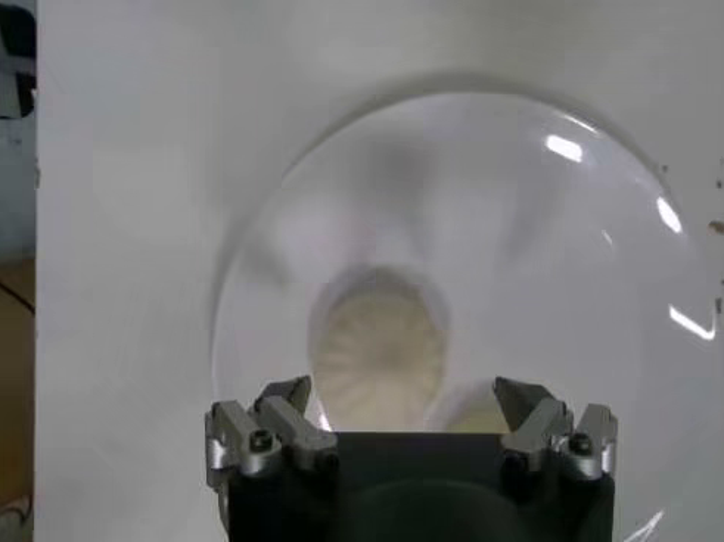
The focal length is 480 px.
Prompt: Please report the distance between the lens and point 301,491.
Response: Roughly 13.8 cm

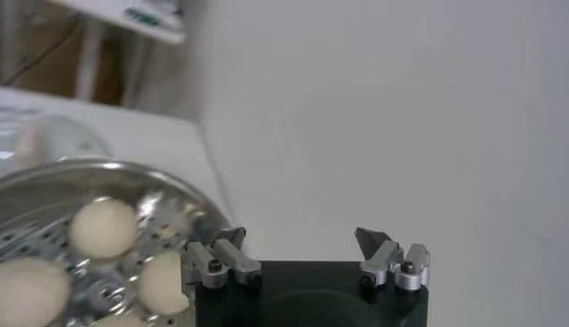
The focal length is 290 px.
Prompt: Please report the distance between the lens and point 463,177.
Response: Roughly 33.3 cm

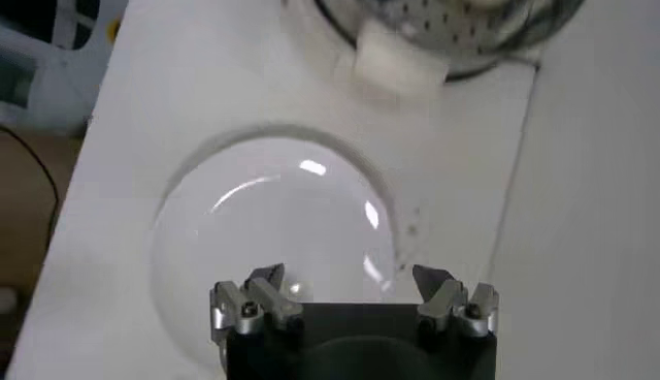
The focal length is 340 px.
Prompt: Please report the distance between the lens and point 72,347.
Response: Roughly 39.2 cm

